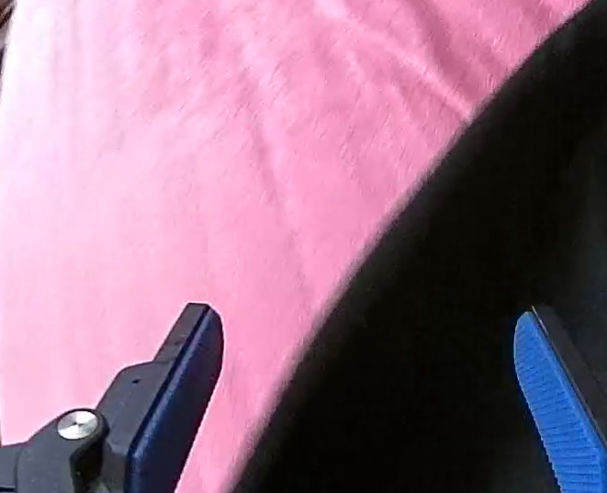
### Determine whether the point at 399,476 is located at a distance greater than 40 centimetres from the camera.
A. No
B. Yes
A.

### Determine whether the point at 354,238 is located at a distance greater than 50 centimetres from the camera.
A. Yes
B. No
B.

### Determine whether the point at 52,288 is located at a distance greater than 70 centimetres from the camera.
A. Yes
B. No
B.

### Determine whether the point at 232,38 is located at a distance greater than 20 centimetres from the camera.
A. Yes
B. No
A.

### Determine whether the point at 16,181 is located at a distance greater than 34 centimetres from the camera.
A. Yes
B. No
A.

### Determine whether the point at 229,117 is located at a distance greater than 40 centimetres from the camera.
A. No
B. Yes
A.

